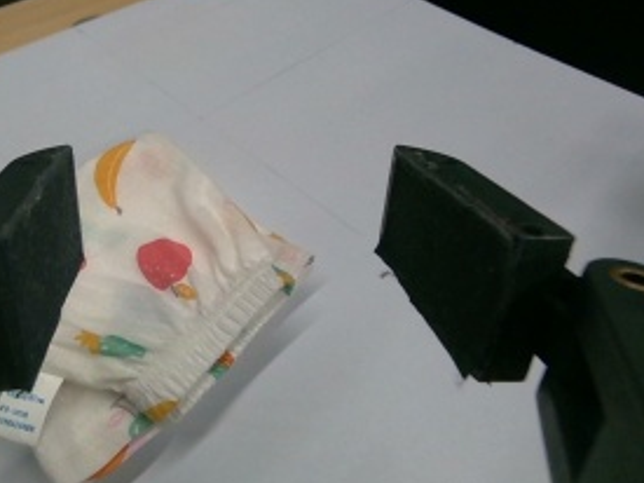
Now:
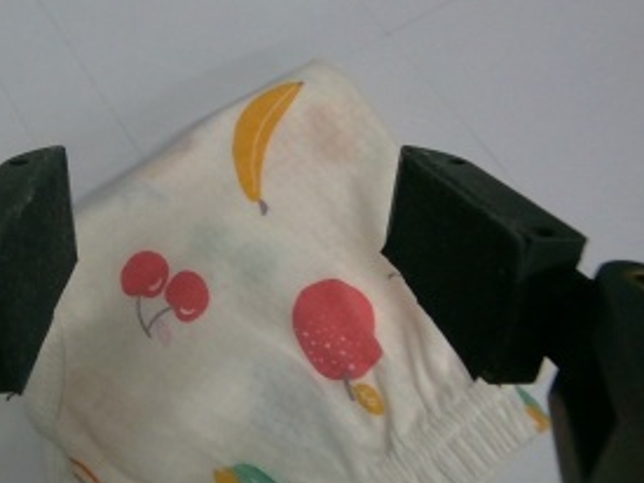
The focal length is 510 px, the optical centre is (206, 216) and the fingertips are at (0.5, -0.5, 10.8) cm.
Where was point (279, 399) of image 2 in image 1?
[131, 305]
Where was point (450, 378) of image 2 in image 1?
[236, 272]
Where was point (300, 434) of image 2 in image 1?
[145, 320]
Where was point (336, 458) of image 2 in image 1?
[166, 325]
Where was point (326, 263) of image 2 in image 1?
[160, 233]
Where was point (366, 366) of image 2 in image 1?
[182, 275]
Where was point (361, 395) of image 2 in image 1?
[180, 290]
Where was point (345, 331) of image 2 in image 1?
[171, 262]
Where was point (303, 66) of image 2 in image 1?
[137, 134]
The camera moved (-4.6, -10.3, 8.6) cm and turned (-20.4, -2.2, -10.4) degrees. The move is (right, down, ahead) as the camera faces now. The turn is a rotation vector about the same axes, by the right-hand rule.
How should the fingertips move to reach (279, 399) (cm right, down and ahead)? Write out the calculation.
Same point in image 1: (131, 305)
Lens distortion: small
Corrected for the turn = (131, 305) rotated by (20.4, 2.2, 10.4) degrees = (152, 109)
Disparity in y = 109 - 399 = -290 px
Pixels from centre = 109 - 216 = -107 px
Depth = (focal length · move down - pixels from centre · move ahead) / disparity = (510 · (-10.3) - (-107) · 8.6) / (-290) = (-5253 - (-920.2)) / (-290) = -4332.8 / (-290) = 14.9 cm
Right of the camera = (x - centre x) · depth / focal length = (279 - 206) · 14.9 / 510 = 2.1 cm
Down from the camera = (y - centre y) · depth / focal length = (399 - 216) · 14.9 / 510 = 5.3 cm
Offset = (right, down, depth) - fingertips = (2.1, 5.3, 14.9) - (0.5, -0.5, 10.8) = (1.6, 5.8, 4.1) cm
Would closing now pinch that exact spot? no
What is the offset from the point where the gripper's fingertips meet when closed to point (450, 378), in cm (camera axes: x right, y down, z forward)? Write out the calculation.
Same point in image 1: (236, 272)
Lens distortion: small
Corrected for the turn = (236, 272) rotated by (20.4, 2.2, 10.4) degrees = (263, 95)
Disparity in y = 95 - 378 = -283 px
Pixels from centre = 95 - 216 = -121 px
Depth = (focal length · move down - pixels from centre · move ahead) / disparity = (510 · (-10.3) - (-121) · 8.6) / (-283) = (-5253 - (-1040.6)) / (-283) = -4212.4 / (-283) = 14.9 cm
Right of the camera = (x - centre x) · depth / focal length = (450 - 206) · 14.9 / 510 = 7.1 cm
Down from the camera = (y - centre y) · depth / focal length = (378 - 216) · 14.9 / 510 = 4.7 cm
Offset = (right, down, depth) - fingertips = (7.1, 4.7, 14.9) - (0.5, -0.5, 10.8) = (6.6, 5.2, 4.1) cm
Would closing now pinch that exact spot? no
